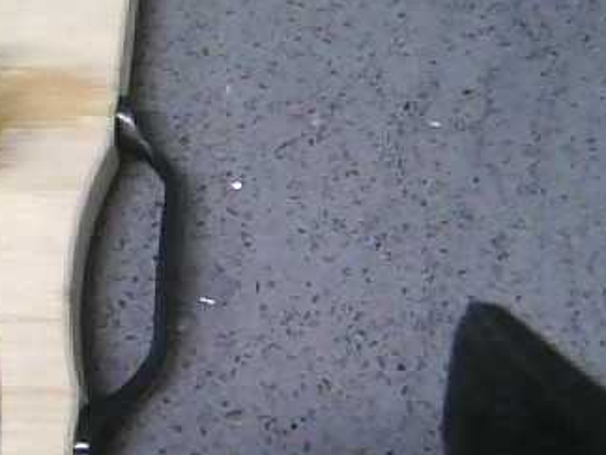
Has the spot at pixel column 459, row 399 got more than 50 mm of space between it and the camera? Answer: yes
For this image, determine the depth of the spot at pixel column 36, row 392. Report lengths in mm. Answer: That's 238 mm.
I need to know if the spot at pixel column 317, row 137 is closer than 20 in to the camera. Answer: yes
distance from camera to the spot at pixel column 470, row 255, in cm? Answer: I'd estimate 27.6 cm.
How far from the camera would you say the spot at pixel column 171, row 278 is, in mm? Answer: Roughly 265 mm.
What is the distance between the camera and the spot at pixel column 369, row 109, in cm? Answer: I'd say 30.0 cm.
